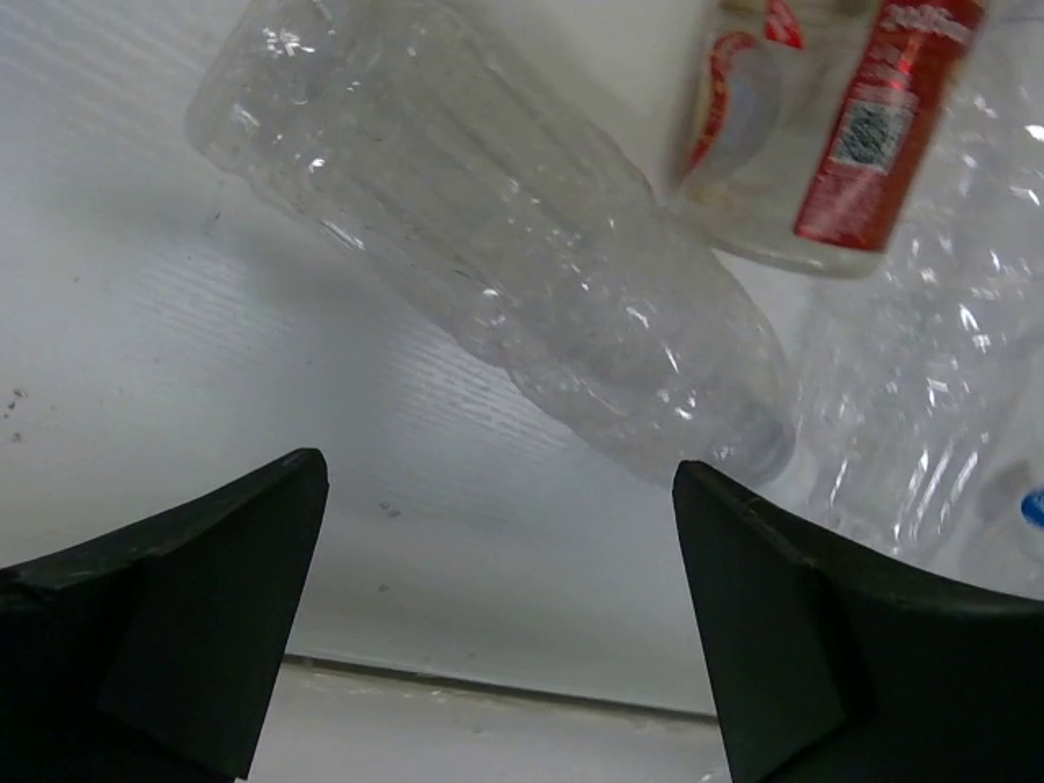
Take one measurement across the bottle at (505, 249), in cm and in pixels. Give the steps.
True size ≈ 7.5 cm
Edges: (445, 330), (596, 129)
Size in the image = √((596 - 445)² + (330 - 129)²) = 251 px
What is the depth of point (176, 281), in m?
0.177
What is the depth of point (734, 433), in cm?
25.7
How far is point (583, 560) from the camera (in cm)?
27.4
